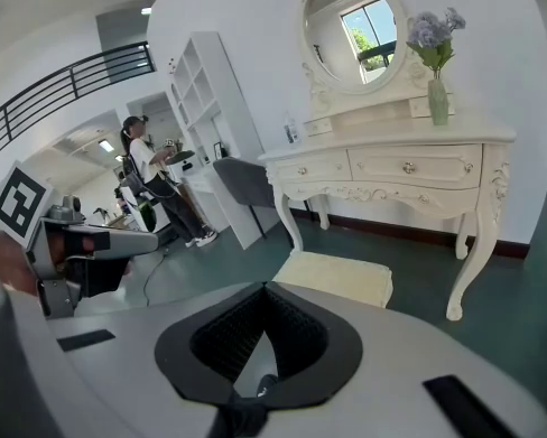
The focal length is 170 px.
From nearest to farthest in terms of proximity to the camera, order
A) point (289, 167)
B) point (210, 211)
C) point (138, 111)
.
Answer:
1. point (289, 167)
2. point (210, 211)
3. point (138, 111)

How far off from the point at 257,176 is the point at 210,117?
1.181 metres

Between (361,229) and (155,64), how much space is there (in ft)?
12.436

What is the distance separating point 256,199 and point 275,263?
485 mm

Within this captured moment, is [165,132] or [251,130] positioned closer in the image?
[251,130]

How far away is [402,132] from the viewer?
0.386 metres

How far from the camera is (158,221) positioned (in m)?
2.051

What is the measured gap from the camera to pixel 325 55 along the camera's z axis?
25.03 inches

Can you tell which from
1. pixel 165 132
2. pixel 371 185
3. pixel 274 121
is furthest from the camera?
pixel 165 132

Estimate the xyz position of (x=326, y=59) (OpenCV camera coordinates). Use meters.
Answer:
(0.285, -0.822, 0.648)

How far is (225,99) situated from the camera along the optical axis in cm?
113.3

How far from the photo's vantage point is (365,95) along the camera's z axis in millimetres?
630

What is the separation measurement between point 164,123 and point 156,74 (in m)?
1.302

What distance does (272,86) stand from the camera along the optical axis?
0.970 meters

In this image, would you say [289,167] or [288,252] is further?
[288,252]

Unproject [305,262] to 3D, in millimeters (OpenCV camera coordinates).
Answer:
(112, 154, 589)

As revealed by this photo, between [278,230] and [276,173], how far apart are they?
2.635 ft

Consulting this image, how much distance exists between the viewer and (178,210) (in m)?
1.697

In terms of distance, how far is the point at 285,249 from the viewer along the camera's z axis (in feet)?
4.329

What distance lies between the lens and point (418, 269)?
2.492 feet

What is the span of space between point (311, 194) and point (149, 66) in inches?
141.45

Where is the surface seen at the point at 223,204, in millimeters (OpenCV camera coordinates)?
(-387, -110, 1283)

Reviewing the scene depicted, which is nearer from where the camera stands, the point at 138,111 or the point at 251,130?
the point at 251,130
